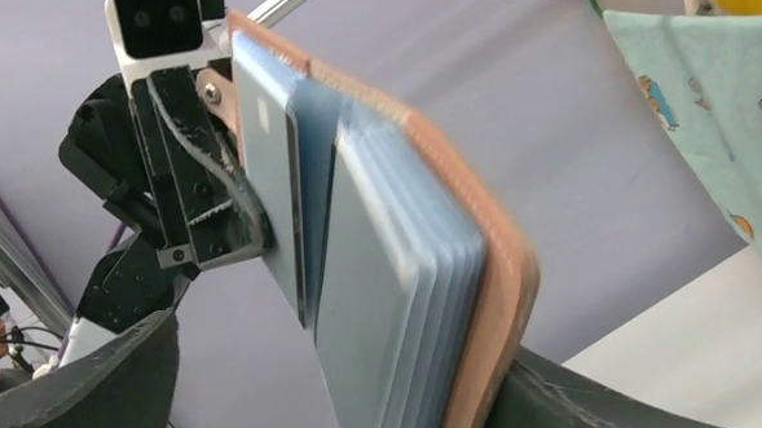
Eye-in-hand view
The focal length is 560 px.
Work out how far left or right the brown cover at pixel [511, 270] is from the claw. right by 1.3 inches
